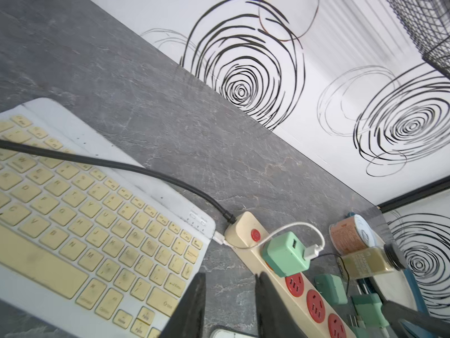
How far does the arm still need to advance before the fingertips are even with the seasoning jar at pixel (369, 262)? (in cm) 18 cm
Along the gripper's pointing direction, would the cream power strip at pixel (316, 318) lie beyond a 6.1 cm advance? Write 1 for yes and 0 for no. 1
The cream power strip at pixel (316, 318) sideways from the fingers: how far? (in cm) right: 11 cm
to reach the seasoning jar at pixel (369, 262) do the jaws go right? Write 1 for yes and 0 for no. 1
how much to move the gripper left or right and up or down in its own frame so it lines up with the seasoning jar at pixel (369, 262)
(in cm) right: 26 cm and down: 22 cm
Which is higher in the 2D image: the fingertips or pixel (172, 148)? pixel (172, 148)
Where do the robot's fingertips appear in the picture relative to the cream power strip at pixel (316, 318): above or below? above
